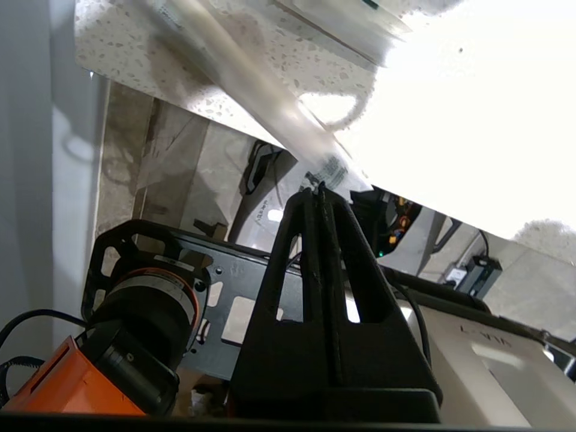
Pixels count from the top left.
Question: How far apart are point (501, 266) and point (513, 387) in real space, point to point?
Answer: 112.5 centimetres

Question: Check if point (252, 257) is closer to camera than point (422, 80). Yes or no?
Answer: No

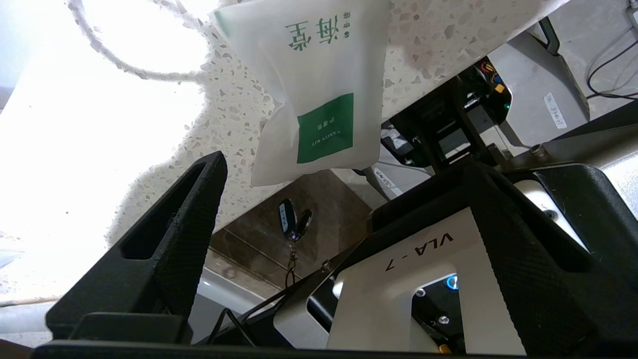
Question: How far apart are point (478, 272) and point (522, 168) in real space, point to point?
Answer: 10.0 centimetres

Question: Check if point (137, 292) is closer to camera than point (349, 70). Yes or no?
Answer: Yes

